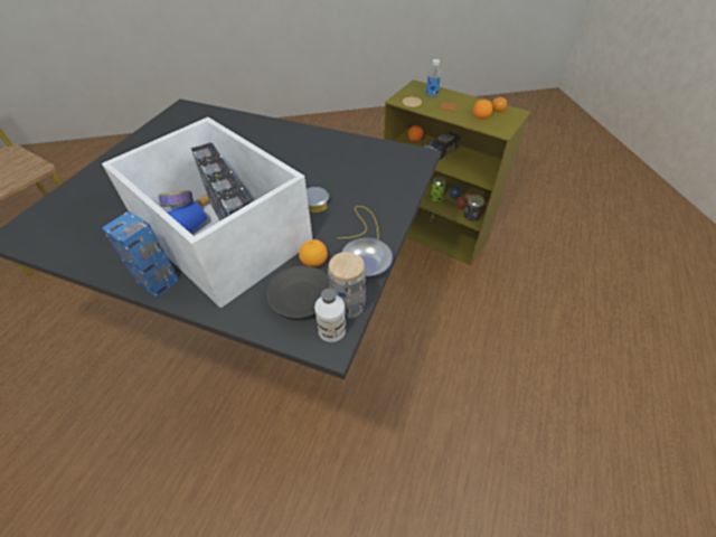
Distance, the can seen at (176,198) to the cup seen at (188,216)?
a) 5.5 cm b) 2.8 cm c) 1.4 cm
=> a
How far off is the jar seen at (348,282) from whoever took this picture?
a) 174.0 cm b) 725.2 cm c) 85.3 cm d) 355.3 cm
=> c
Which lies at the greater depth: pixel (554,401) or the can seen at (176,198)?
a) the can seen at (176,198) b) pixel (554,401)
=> b
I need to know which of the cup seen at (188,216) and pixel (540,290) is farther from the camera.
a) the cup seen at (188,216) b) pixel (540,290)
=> b
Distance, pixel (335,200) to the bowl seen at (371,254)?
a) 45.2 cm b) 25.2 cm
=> b
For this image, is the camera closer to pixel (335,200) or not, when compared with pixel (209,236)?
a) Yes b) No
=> b
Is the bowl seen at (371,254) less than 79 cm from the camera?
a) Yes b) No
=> b
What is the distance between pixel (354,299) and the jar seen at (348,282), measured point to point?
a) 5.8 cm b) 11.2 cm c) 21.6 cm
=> a
